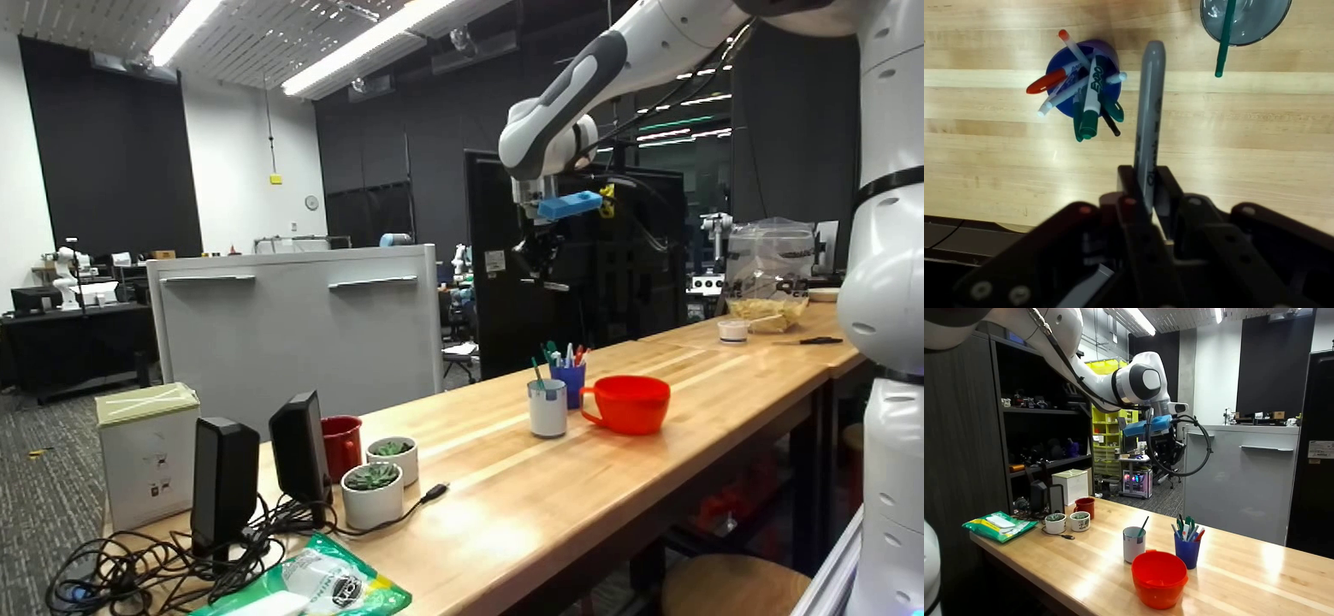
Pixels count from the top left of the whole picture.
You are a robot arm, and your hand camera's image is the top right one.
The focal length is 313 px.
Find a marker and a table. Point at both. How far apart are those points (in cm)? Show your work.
Marker: pixel (1150, 111), depth ≈ 15.3 cm
Table: pixel (942, 162), depth ≈ 53.2 cm
Difference across the image ≈ 28.0 cm
Depth difference = 53.2 − 15.3 = 37.9 cm
Straight-line distance = √(difference across the image² + depth difference²) = √(28.0² + 37.9²) = 47.1 cm
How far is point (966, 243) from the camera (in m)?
1.565
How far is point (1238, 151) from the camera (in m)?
0.438
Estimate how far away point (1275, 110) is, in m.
0.402
